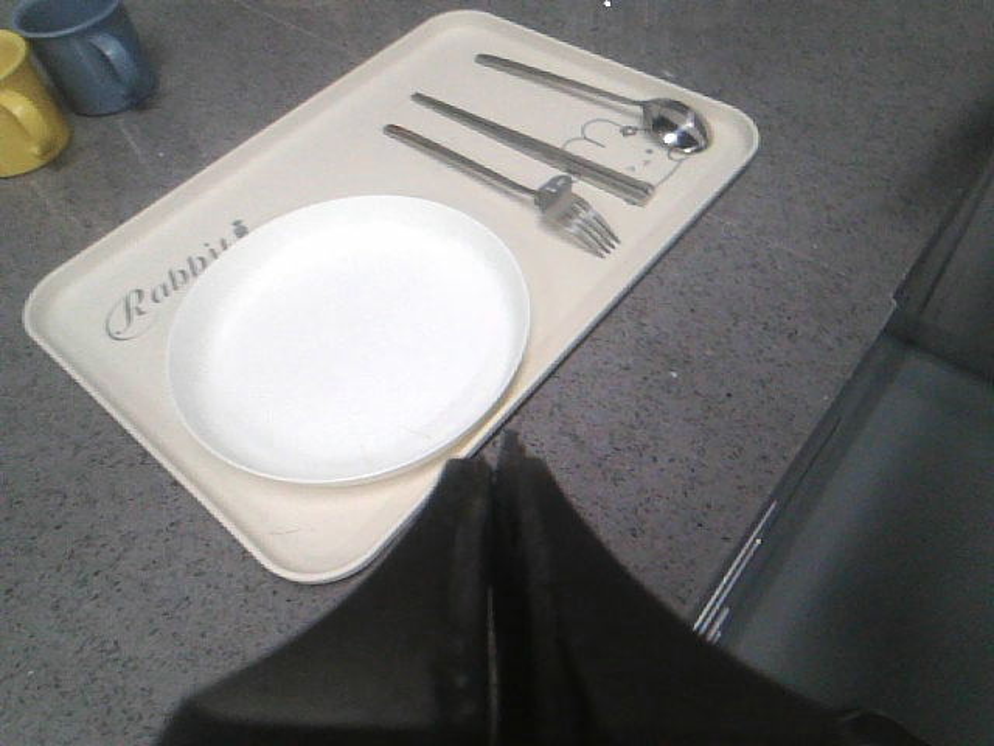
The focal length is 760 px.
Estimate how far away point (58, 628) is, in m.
0.322
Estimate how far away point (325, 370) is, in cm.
38.9
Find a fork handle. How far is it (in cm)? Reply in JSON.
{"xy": [395, 131], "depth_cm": 51.2}
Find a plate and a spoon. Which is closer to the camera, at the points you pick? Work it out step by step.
Plate: at (353, 334), depth ~ 40.3 cm
Spoon: at (671, 120), depth ~ 48.3 cm
Depths: 40.3 < 48.3
Closer: plate
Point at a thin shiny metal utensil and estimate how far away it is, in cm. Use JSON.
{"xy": [564, 209], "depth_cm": 45.1}
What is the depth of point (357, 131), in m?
0.519
